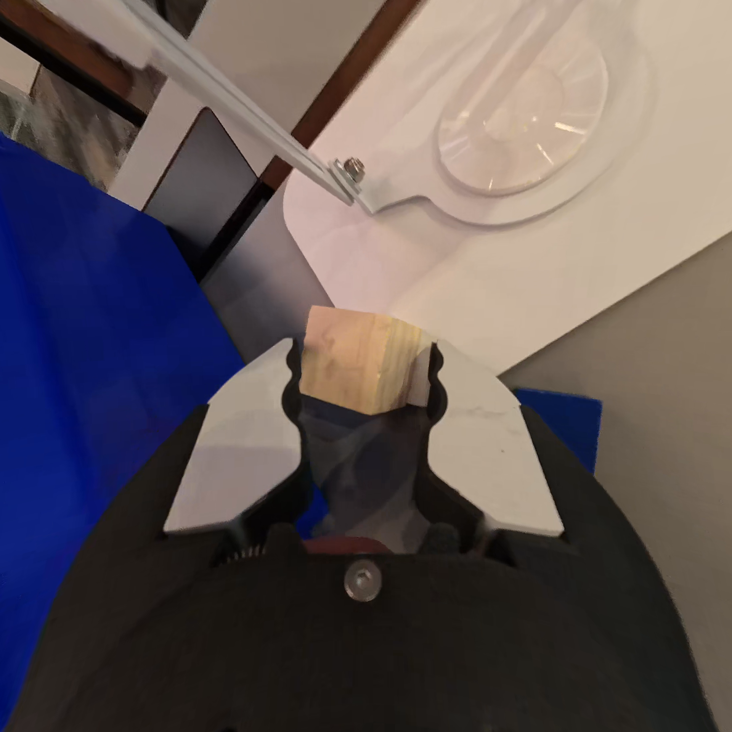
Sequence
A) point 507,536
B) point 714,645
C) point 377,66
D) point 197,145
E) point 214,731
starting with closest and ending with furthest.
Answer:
point 214,731 → point 507,536 → point 714,645 → point 377,66 → point 197,145

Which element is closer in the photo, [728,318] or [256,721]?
[256,721]

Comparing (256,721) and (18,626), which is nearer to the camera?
(256,721)

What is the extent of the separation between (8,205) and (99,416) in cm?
12.0

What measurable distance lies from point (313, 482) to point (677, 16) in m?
0.250

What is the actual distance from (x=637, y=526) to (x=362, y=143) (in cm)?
21.3

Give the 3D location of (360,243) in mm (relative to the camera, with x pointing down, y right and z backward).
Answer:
(-67, -3, -167)

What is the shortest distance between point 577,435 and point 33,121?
411.2 cm

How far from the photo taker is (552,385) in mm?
128

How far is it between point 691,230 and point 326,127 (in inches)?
7.01

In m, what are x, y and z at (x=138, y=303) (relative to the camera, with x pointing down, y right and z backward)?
(-0.034, -0.122, -0.165)

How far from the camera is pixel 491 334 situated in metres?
0.136

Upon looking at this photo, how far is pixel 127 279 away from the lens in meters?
0.171

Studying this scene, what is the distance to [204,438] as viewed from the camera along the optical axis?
0.079m

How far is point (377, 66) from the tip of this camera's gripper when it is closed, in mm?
151

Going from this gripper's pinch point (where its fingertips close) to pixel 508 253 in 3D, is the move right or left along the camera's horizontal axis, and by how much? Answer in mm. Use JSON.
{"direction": "right", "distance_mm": 62}

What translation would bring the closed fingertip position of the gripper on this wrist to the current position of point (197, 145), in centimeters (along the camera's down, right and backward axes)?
(-16.2, -13.2, -9.7)

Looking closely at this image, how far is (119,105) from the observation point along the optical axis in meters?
1.253

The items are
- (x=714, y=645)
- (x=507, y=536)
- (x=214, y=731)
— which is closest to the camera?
(x=214, y=731)

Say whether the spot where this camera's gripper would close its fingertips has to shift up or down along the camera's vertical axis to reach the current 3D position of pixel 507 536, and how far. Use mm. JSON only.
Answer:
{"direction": "down", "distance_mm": 43}

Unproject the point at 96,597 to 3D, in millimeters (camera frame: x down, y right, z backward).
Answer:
(38, -44, -50)

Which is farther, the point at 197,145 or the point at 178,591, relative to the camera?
the point at 197,145

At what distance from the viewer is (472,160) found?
13.3 cm

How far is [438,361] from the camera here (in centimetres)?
11.8

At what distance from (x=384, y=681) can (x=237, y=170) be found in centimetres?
27.0

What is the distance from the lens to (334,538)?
171 millimetres

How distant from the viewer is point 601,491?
2.62 inches
